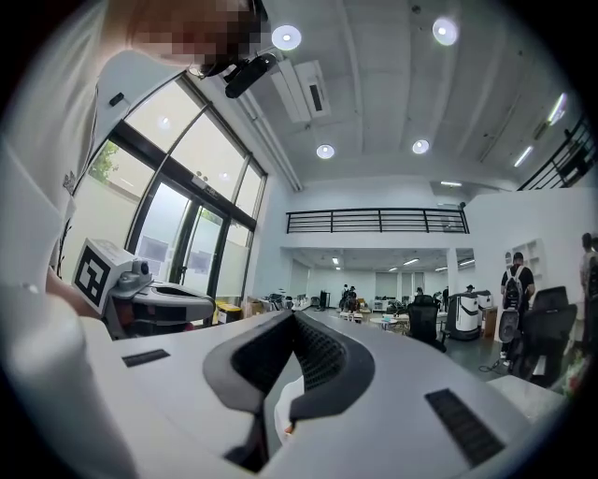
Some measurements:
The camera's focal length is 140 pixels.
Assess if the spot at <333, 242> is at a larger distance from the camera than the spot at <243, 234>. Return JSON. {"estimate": true}
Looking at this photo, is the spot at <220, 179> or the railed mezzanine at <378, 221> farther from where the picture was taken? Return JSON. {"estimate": "railed mezzanine at <378, 221>"}
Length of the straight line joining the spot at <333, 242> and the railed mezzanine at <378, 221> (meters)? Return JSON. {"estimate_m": 1.61}
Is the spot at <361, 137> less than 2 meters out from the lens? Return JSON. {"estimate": false}
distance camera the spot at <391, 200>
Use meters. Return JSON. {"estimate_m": 4.03}
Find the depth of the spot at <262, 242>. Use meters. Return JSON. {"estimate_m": 3.71}
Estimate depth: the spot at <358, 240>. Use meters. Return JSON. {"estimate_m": 3.88}
